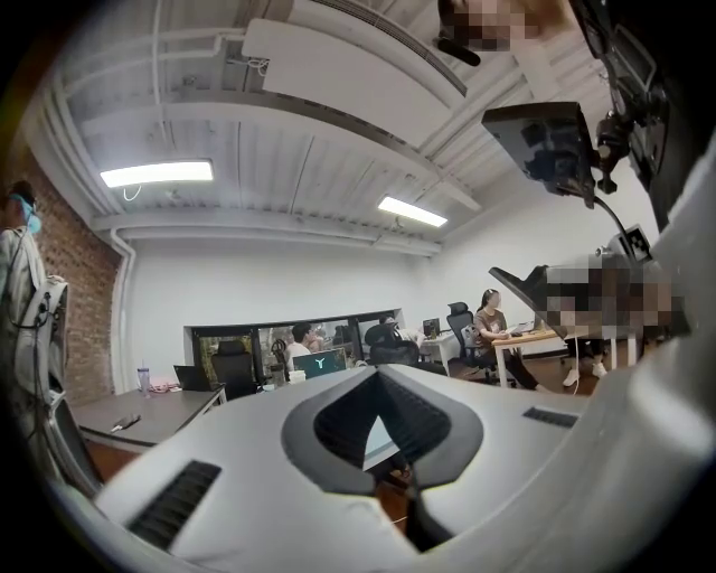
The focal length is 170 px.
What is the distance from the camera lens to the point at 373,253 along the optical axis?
10.450 feet

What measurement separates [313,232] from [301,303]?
3.334ft

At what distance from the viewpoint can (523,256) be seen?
197.9cm

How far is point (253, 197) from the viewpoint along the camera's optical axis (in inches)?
69.78

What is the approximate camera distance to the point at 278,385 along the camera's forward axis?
2.915ft

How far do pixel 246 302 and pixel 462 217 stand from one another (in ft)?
11.956

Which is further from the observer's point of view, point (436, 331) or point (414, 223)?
point (414, 223)

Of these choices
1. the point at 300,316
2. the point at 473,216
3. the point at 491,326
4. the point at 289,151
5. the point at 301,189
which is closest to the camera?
the point at 289,151

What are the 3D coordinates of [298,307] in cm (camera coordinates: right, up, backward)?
(-95.5, -34.3, -226.7)

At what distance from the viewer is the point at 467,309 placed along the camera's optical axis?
2.043m

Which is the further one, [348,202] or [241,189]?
[348,202]

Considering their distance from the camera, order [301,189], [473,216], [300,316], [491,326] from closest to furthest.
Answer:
1. [491,326]
2. [301,189]
3. [300,316]
4. [473,216]

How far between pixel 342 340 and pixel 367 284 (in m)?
1.042

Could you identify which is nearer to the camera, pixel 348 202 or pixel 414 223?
pixel 348 202

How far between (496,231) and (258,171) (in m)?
3.402

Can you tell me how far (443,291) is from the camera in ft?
10.234

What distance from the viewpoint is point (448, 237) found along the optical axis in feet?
9.982

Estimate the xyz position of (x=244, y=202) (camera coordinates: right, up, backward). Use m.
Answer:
(-1.577, 1.052, -1.792)

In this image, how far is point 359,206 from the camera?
239.1 centimetres

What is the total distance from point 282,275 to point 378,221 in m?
1.806

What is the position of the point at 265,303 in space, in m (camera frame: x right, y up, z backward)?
(-1.334, -0.280, -2.045)

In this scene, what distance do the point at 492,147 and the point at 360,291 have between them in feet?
9.279

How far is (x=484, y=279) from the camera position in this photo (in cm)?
248.7
